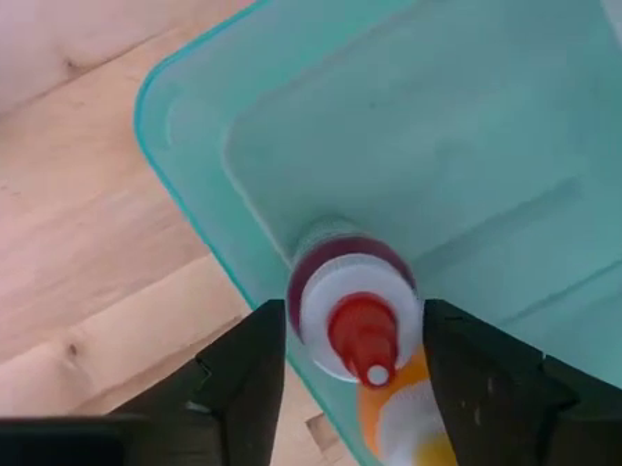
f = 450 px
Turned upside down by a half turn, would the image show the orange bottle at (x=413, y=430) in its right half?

no

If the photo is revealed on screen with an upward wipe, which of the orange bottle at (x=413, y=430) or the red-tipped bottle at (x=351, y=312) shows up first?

the orange bottle

